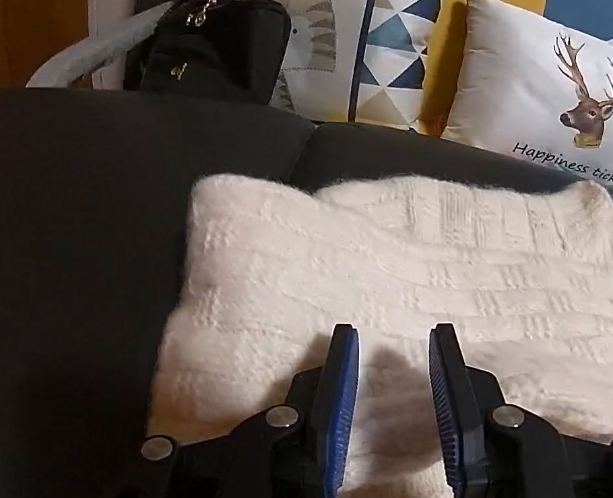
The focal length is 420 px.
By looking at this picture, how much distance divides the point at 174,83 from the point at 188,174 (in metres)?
0.441

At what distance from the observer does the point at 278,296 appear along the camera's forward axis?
0.144 metres

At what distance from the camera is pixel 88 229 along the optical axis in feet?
0.740

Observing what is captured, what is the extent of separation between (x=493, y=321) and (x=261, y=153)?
7.84 inches

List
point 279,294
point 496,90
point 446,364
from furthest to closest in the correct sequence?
point 496,90 → point 279,294 → point 446,364

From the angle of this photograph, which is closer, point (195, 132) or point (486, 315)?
point (486, 315)

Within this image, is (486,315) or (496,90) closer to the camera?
(486,315)

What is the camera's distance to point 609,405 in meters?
0.134

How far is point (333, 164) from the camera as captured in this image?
293mm

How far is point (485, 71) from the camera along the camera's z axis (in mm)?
629

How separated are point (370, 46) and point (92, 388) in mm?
640

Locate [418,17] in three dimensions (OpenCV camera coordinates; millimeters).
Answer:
(174, -390, 603)

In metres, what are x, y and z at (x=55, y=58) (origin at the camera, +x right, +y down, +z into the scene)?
(-0.401, -0.276, 0.502)

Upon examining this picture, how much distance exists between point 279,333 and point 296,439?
2.31 inches

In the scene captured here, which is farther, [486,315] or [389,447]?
[486,315]

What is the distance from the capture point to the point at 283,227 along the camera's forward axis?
6.48 inches

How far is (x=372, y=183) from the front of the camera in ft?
0.759

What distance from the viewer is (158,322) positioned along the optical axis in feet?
0.609

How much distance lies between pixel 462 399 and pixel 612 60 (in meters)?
0.828

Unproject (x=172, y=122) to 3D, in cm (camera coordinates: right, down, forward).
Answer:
(-11.4, -10.1, 32.0)

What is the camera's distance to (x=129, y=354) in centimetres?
17.1

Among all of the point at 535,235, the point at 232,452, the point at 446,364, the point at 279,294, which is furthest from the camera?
the point at 535,235

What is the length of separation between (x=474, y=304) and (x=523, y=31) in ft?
2.121
